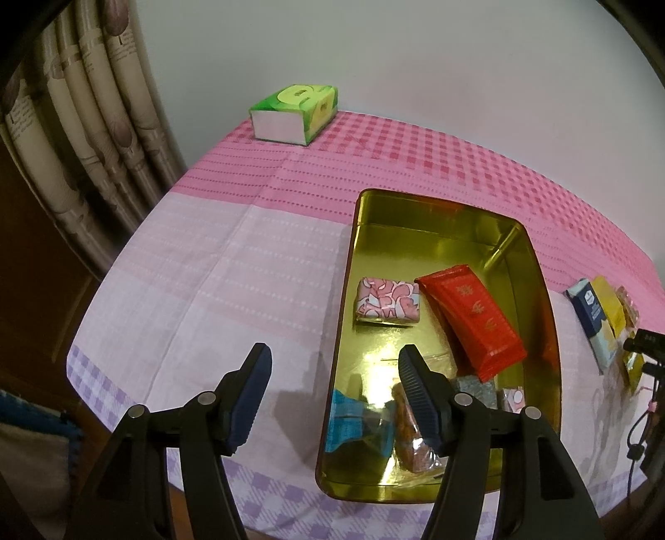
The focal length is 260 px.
Operator: which one is more distant the point at x=205, y=231 or the point at x=305, y=439
Robot: The farther one is the point at x=205, y=231.
Operator: Determine whether the point at x=541, y=218 or the point at x=535, y=173 is closer to the camera.
Robot: Pretty sure it's the point at x=541, y=218.
Operator: Which sits closer to the camera, the point at x=407, y=254 or the point at x=522, y=155, in this frame?
Robot: That would be the point at x=407, y=254.
Operator: What is the distance between the camera and the point at x=308, y=212? Round it.
Robot: The camera is 27 cm from the point at x=308, y=212.
Operator: Please determine how far apart the point at x=305, y=439 and the point at x=407, y=254 are. Round it.
Robot: About 18 cm.
